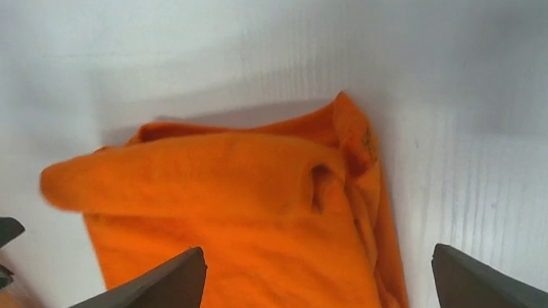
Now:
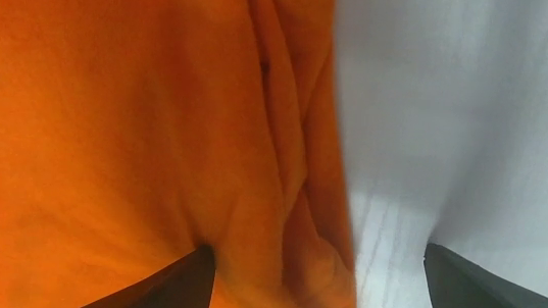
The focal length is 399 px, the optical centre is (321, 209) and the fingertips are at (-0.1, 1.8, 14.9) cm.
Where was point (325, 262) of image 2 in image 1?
[391, 305]
